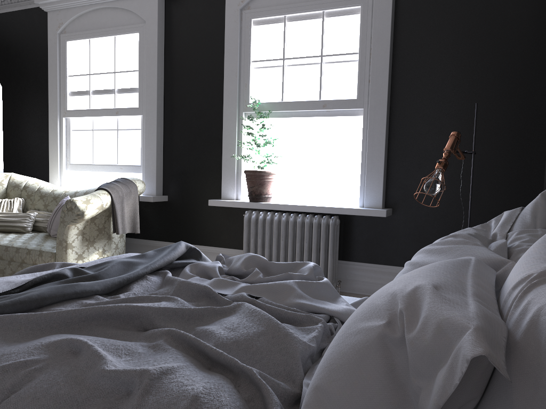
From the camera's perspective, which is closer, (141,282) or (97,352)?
(97,352)

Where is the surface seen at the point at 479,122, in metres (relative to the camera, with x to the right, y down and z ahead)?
(1.91, -0.85, 4.39)

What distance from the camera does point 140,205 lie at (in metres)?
6.11

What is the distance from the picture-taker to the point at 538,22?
13.6 ft

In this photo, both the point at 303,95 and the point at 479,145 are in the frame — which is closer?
the point at 479,145

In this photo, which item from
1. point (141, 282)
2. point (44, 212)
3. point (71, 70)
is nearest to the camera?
point (141, 282)

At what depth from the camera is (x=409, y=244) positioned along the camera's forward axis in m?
4.72

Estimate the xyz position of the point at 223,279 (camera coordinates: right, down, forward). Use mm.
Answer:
(-226, 297, 2146)

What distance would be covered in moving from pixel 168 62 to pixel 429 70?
309 centimetres

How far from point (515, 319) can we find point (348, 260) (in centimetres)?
408

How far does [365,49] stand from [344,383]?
4.21m

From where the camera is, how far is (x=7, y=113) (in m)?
7.03

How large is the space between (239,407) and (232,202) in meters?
4.12

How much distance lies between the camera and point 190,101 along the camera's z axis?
18.7 ft

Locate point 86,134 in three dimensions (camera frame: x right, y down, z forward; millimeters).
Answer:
(-2521, -1073, 6377)

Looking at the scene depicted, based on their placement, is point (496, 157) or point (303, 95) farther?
point (303, 95)

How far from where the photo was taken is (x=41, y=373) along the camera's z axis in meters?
1.30

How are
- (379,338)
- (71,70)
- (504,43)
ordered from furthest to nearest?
(71,70)
(504,43)
(379,338)

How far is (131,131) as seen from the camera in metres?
6.05

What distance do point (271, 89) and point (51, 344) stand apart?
4179 millimetres

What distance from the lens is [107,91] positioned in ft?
20.0

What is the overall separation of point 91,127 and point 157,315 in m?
5.30

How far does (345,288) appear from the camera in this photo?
498 centimetres
